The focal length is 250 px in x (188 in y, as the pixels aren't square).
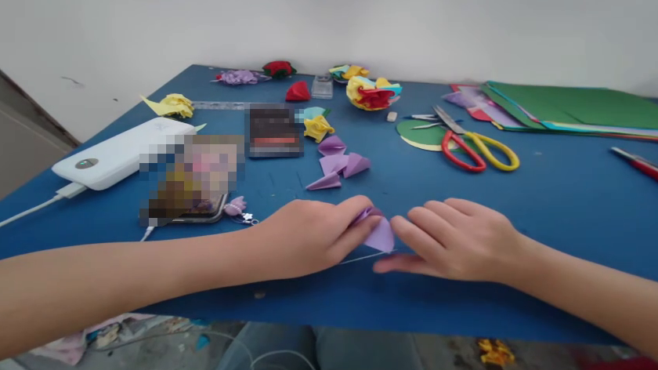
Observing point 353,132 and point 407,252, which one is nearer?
point 407,252

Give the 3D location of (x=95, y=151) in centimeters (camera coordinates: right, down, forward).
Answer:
(-27.6, -5.1, 27.4)

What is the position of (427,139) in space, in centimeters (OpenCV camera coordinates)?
(16.1, -10.0, 40.3)

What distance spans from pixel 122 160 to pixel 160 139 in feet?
0.178

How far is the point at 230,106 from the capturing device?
0.424 meters

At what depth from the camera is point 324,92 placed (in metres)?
0.484

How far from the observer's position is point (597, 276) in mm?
215

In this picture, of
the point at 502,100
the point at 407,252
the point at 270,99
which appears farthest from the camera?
the point at 502,100

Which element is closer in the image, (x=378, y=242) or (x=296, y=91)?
(x=378, y=242)

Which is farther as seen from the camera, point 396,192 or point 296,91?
point 296,91

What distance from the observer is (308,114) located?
37.6 centimetres

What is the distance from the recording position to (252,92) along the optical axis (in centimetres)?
47.4

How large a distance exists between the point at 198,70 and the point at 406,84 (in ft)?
1.660

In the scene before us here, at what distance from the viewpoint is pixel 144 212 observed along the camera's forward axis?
0.256 meters

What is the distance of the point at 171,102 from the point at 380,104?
0.345m

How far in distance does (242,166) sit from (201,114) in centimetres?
18.0

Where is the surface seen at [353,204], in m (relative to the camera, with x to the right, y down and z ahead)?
(0.019, 0.019, 0.212)

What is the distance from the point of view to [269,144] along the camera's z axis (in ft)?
1.144

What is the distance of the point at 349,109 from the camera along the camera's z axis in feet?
1.473

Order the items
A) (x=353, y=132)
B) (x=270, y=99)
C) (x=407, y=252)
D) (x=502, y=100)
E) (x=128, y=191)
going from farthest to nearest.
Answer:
(x=502, y=100), (x=270, y=99), (x=353, y=132), (x=128, y=191), (x=407, y=252)

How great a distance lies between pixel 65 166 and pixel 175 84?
1.073 feet

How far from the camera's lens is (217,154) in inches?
12.34

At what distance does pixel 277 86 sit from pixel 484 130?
0.431 meters
